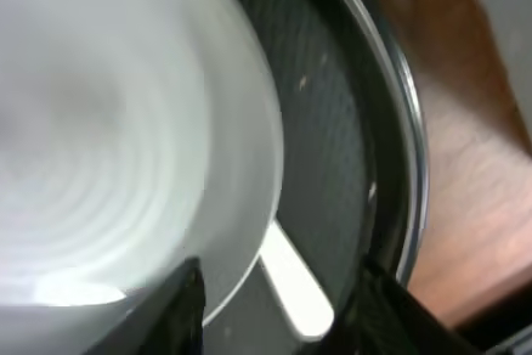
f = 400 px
Prompt: Am I to the right of the plate seen at [51, 125], meaning I should slide left? True or false?
Response: true

Prompt: Find the depth of the plate seen at [51, 125].
Response: 13.8 centimetres

Prompt: Teleop check: in the wrist view, should I jog up or down to line up with the plate seen at [51, 125], and how far?
Response: up: 1.5 centimetres

